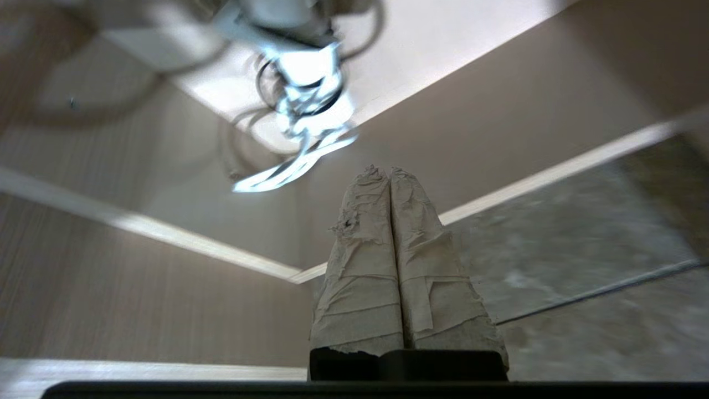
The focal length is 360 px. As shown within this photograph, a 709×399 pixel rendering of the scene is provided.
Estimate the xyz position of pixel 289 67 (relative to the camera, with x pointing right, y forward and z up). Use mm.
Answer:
(-41, 223, 80)

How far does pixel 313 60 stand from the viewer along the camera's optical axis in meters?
0.219

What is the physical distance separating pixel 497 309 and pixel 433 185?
14.6 centimetres

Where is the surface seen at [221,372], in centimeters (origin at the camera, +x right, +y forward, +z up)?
(-8.5, 22.7, -11.4)

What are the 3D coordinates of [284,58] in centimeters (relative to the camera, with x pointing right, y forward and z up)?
(-4.3, 21.6, 8.3)

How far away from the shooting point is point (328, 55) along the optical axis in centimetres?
22.3

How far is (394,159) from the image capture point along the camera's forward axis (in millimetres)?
306

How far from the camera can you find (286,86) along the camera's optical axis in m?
0.246

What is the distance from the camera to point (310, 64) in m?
0.221

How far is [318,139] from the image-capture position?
0.960 feet

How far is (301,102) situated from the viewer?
248 millimetres

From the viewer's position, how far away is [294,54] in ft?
0.697

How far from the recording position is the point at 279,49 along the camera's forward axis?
21.0 cm
